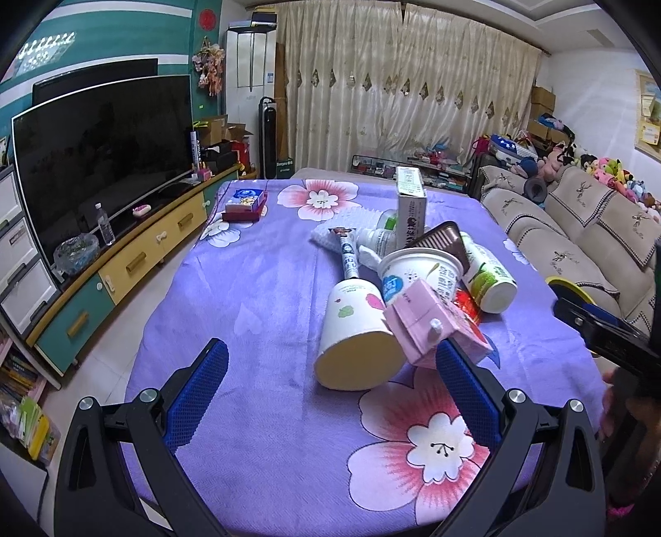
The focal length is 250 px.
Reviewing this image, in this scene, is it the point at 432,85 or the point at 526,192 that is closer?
the point at 526,192

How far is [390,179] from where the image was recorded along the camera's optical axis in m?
2.379

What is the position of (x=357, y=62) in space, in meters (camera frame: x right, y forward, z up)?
(0.320, 2.046, 2.277)

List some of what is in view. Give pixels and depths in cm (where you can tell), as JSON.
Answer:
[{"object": "brown plastic tray", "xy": [444, 242], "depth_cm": 23.3}, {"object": "TV", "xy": [98, 161]}, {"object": "white yogurt tub", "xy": [421, 272]}, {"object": "upright box", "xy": [408, 203], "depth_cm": 25.0}, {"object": "pink strawberry milk carton", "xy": [429, 326], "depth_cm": 14.7}, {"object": "red wrapper", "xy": [469, 303], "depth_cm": 27.4}]

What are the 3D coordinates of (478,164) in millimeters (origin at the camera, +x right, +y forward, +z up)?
(1523, 2083, 1089)

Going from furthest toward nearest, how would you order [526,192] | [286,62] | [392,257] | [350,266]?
[286,62], [526,192], [350,266], [392,257]

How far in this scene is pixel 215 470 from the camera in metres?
0.135

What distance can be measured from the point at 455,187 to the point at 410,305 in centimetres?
261.7

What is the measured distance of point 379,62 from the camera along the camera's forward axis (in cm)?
201.2

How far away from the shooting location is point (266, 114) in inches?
79.60

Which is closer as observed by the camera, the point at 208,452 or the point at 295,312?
the point at 208,452

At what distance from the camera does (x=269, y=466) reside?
5.72 inches

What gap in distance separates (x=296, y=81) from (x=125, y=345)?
2936 mm

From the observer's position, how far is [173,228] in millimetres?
1420

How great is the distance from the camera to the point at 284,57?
2067 mm

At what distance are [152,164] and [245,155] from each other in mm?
997

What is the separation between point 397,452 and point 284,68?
3.203 m

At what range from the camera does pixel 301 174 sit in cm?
246.4
